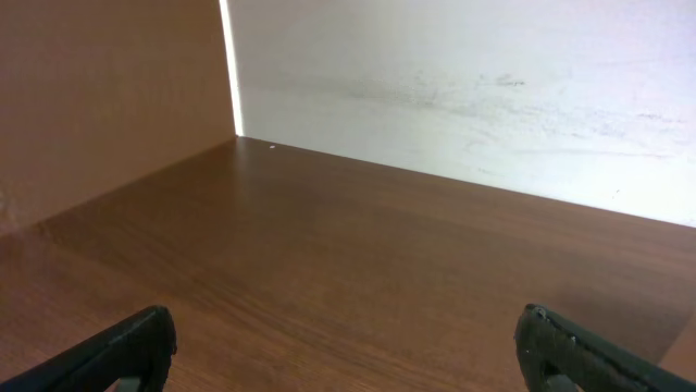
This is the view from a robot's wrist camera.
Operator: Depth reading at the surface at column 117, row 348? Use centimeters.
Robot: ~7 cm
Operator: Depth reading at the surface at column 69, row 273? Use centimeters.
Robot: ~37 cm
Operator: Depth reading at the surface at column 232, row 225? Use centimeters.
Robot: ~47 cm
